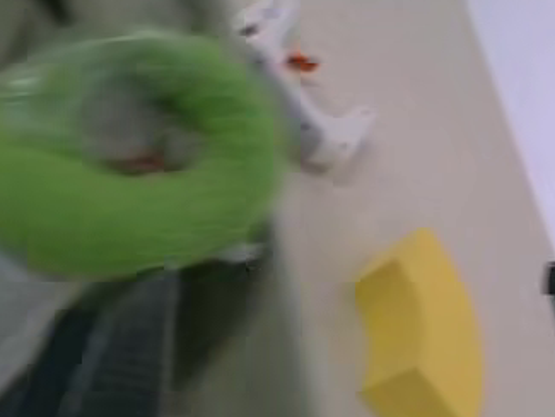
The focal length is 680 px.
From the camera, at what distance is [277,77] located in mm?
456

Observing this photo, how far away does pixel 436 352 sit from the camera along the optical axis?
14.95 inches

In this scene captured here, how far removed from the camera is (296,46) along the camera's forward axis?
1.703 feet

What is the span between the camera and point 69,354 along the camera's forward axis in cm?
7.1

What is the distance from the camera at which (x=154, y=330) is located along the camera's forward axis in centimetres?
9.0

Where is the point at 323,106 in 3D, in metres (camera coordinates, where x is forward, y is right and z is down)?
(0.503, 0.034, -0.074)

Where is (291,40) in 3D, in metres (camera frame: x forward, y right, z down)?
(0.513, 0.011, -0.125)

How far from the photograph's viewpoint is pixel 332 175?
475 mm

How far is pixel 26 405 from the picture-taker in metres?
0.06

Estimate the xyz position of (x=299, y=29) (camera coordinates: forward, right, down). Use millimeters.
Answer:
(536, 18, -139)

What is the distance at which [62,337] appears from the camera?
74 millimetres

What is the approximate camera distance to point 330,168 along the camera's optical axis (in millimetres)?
474
